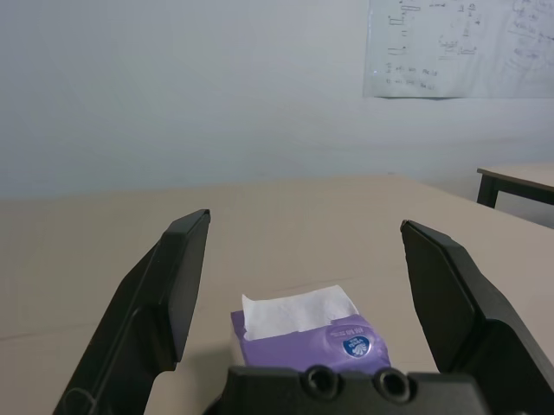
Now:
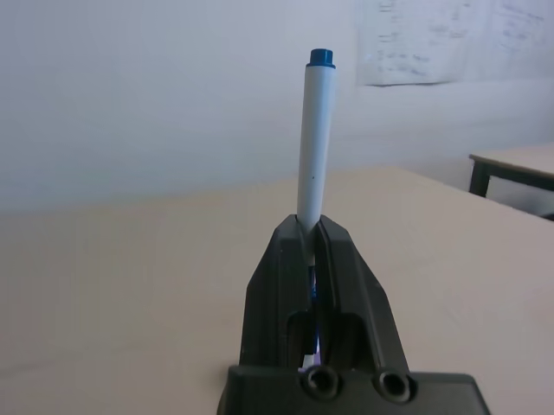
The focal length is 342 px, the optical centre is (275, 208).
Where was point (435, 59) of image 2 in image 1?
[445, 74]
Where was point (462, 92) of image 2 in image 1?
[471, 108]
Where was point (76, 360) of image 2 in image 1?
[44, 337]
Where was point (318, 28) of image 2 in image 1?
[327, 37]
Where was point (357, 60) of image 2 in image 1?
[366, 70]
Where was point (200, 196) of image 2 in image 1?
[199, 195]
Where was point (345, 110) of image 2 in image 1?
[352, 120]
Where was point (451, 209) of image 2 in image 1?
[455, 219]
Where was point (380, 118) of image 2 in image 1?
[387, 130]
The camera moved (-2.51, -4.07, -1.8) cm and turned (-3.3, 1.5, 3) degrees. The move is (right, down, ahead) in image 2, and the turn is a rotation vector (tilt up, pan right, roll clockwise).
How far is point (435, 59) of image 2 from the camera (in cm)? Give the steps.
Same point in image 1: (445, 74)
Lens distortion: small
Without the rotation = (445, 74) rotated by (3.3, -1.5, -3) degrees = (430, 44)
Parallax in y = 44 - 59 = -15 px
Pixels from centre = 44 - 208 = -164 px
Depth = (focal length * move down - pixels from centre * move ahead) / parallax = (342 * (-4.07) - (-164) * (-1.8)) / (-15) = (-1391.94 - 295.2) / (-15) = -1687.14 / (-15) = 112.5 cm
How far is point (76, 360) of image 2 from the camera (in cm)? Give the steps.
Same point in image 1: (44, 337)
Lens distortion: small
Without the rotation = (44, 337) rotated by (3.3, -1.5, -3) degrees = (42, 329)
Parallax in x = 42 - 76 = -34 px
Pixels from centre = 42 - 275 = -233 px
Depth = (focal length * move right - pixels from centre * move ahead) / parallax = (342 * (-2.51) - (-233) * (-1.8)) / (-34) = (-858.42 - 419.4) / (-34) = -1277.82 / (-34) = 37.6 cm
